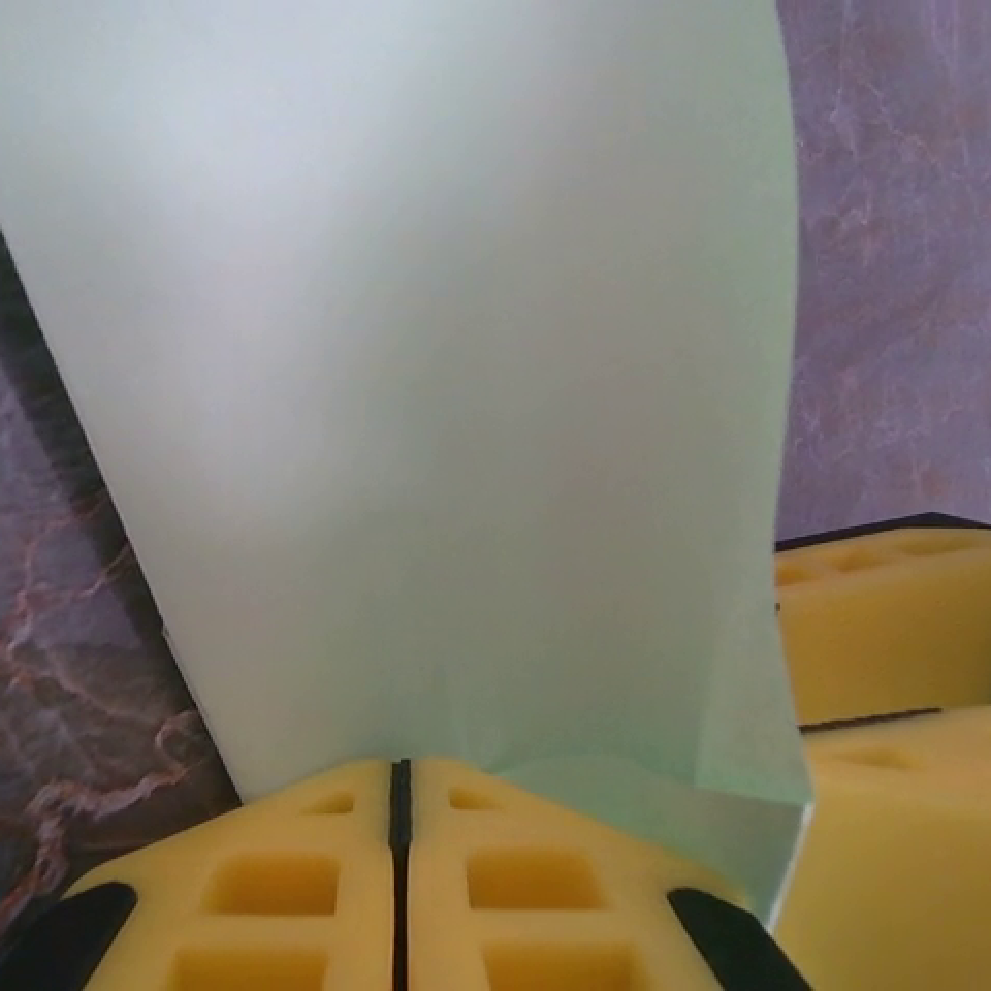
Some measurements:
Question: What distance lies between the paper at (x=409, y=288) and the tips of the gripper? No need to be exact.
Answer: 6 centimeters.

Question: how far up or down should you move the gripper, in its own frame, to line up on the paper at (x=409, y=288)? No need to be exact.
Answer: 5 centimeters up.

